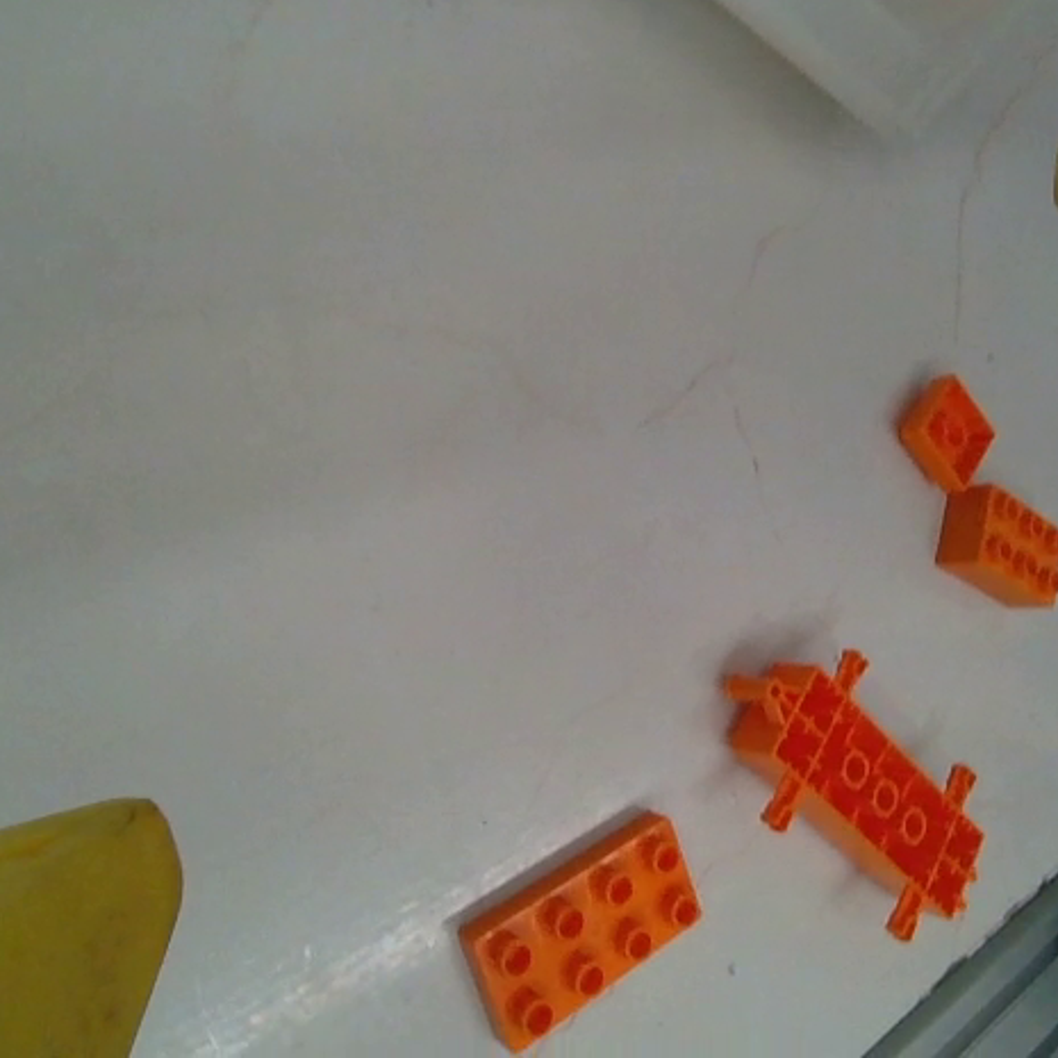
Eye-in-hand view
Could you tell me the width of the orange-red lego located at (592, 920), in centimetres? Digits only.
3.3

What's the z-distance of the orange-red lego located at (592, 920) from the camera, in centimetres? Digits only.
23.0

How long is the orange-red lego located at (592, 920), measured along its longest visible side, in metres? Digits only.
0.064

